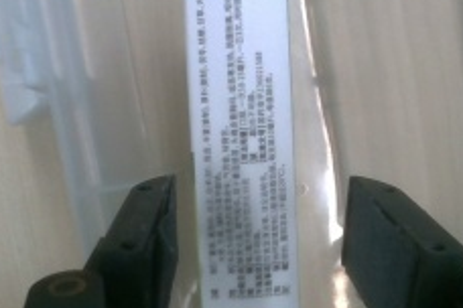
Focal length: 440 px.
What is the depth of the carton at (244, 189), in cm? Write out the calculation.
Actual span ≈ 2.6 cm
Edges: (196, 191), (293, 187)
Span in the image = sqrt((293 - 196)^2 + (191 - 187)^2) = 97 px
Distance = focal length * actual span / span in the image = 440 * 2.6 / 97 = 11.8 cm
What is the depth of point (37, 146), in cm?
21.5
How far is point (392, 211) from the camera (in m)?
0.09
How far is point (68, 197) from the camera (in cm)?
21.7
